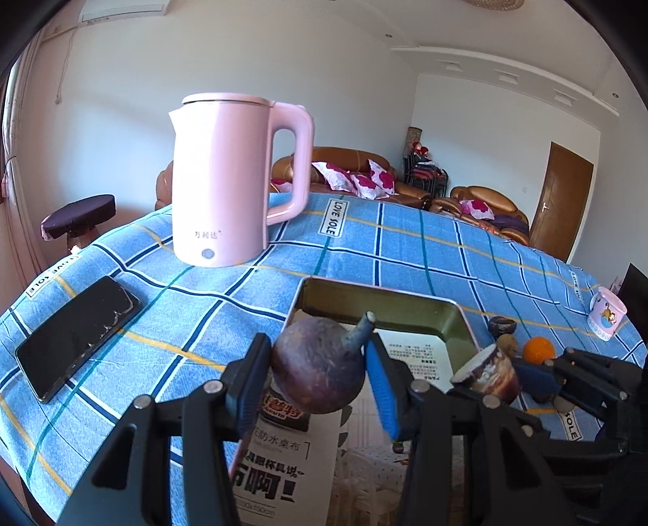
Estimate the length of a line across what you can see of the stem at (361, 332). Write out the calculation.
Real size: about 1.9 cm
Endpoints: (346, 350), (375, 316)
Size in the image = sqrt((375 - 346)^2 + (350 - 316)^2) = 45 px
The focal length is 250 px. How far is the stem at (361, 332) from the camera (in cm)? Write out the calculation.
Distance = focal length * real size / size in the image = 250 * 1.9 / 45 = 10.6 cm
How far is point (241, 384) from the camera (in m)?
0.076
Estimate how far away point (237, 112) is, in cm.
22.2
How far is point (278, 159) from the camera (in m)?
2.411
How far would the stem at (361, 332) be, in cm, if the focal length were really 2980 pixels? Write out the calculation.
Distance = focal length * real size / size in the image = 2980 * 1.9 / 45 = 125.8 cm
